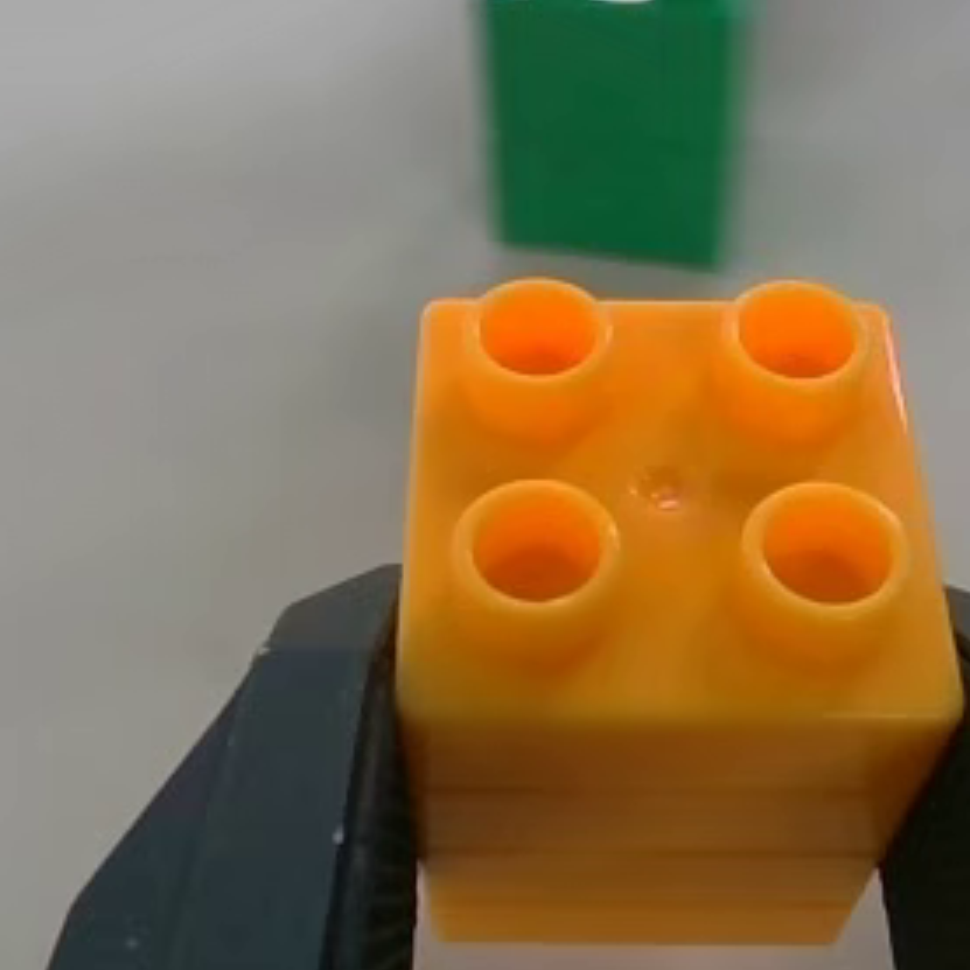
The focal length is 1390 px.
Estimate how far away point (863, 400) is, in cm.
8.8
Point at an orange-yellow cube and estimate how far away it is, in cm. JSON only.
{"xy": [677, 688], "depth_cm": 8.0}
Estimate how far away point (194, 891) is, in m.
0.065
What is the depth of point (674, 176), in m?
0.179
